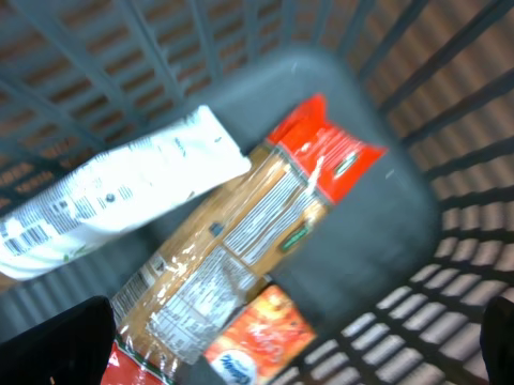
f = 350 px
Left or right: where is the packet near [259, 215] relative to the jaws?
left
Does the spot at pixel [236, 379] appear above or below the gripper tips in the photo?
below
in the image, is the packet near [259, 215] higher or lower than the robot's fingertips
higher
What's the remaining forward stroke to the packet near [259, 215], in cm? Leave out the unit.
16.0
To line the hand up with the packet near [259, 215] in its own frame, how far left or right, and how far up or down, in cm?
left: 2.5, down: 5.9
